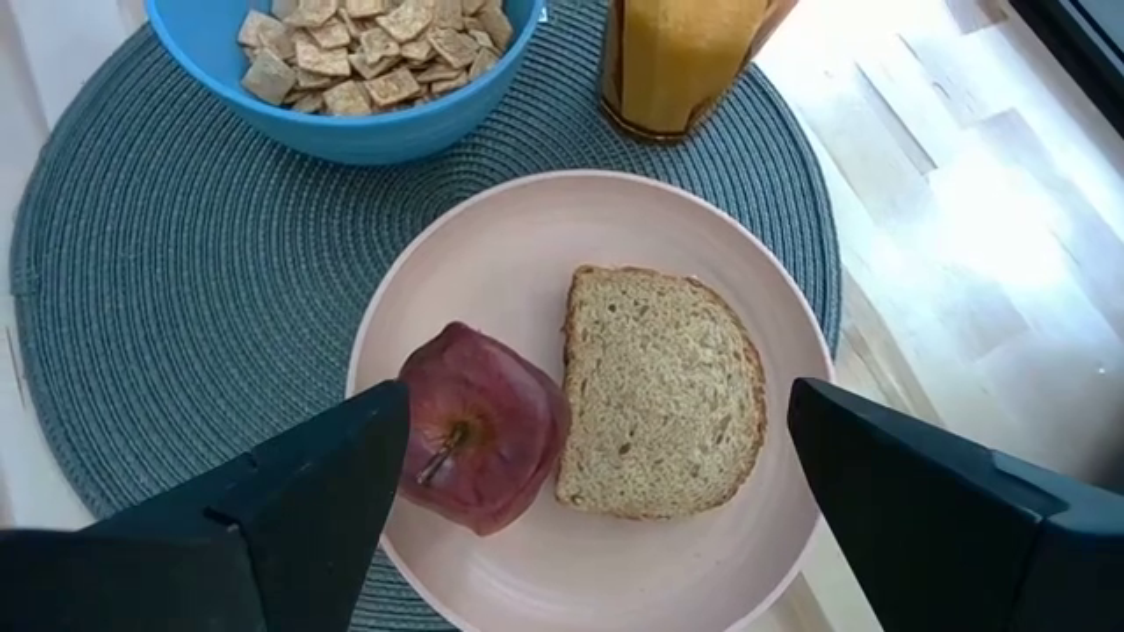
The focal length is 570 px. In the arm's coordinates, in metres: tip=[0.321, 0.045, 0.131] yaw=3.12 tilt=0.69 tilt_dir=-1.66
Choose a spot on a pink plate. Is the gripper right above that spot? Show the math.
Pink plate: at (580, 571)
Going straight down, the gripper lands at: (573, 461)
Gap right in the image ≈ 0.004 m
Gap up in the image ≈ -0.040 m
Image right, in the arm's axes = (cos(yaw), sin(yaw)) = (cos(3.12), sin(3.12)) = (-1.000, 0.022)
Image up, in the arm's axes = (-sin(yaw), cos(yaw)) = (-0.022, -1.000)
Move = gap right × image right + gap up × image up = 0.004 × (-1.000, 0.022) + (-0.040) × (-0.022, -1.000) = (-0.003, 0.040) m
New position = tip + move = (0.321, 0.045) + (-0.003, 0.040) = (0.318, 0.085) m
Length of the move = √((-0.003)² + 0.040²) = 0.040 m
Lined up (within 0.02 m)? 0.040 ≥ 0.02, so no
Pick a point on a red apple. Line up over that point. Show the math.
Red apple: at (489, 409)
Going straight down, the gripper lands at: (573, 461)
Gap right in the image ≈ -0.029 m
Gap up in the image ≈ 0.010 m
Image right, in the arm's axes = (cos(yaw), sin(yaw)) = (cos(3.12), sin(3.12)) = (-1.000, 0.022)
Image up, in the arm's axes = (-sin(yaw), cos(yaw)) = (-0.022, -1.000)
Move = gap right × image right + gap up × image up = -0.029 × (-1.000, 0.022) + 0.010 × (-0.022, -1.000) = (0.029, -0.011) m
New position = tip + move = (0.321, 0.045) + (0.029, -0.011) = (0.350, 0.034) m
Length of the move = √(0.029² + (-0.011)²) = 0.031 m
Lined up already (within 0.02 m)? 0.031 ≥ 0.02, so no
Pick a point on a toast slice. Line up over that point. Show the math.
Toast slice: at (664, 376)
Going straight down, the gripper lands at: (573, 461)
Gap right in the image ≈ 0.037 m
Gap up in the image ≈ 0.034 m
Image right, in the arm's axes = (cos(yaw), sin(yaw)) = (cos(3.12), sin(3.12)) = (-1.000, 0.022)
Image up, in the arm's axes = (-sin(yaw), cos(yaw)) = (-0.022, -1.000)
Move = gap right × image right + gap up × image up = 0.037 × (-1.000, 0.022) + 0.034 × (-0.022, -1.000) = (-0.038, -0.033) m
New position = tip + move = (0.321, 0.045) + (-0.038, -0.033) = (0.283, 0.012) m
Length of the move = √((-0.038)² + (-0.033)²) = 0.050 m
Lined up already (within 0.02 m)? 0.050 ≥ 0.02, so no
